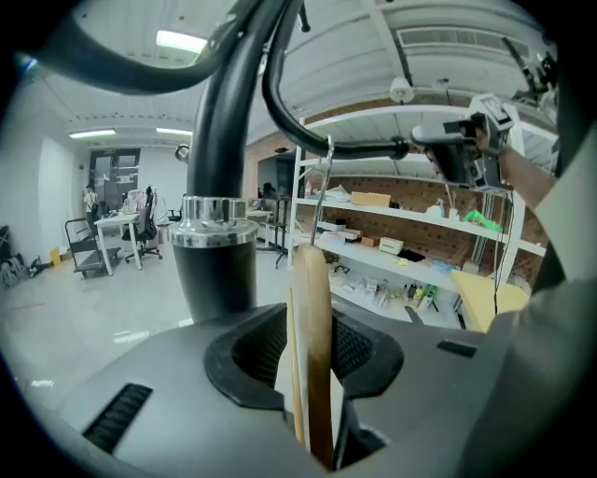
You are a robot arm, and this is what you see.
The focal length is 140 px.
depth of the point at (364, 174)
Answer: Roughly 1.55 m.
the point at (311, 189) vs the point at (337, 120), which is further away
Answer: The point at (311, 189).
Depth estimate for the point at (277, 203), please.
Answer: Roughly 2.32 m.
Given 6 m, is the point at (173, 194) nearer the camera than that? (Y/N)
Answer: Y.
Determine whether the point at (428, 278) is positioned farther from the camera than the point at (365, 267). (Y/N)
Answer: N.
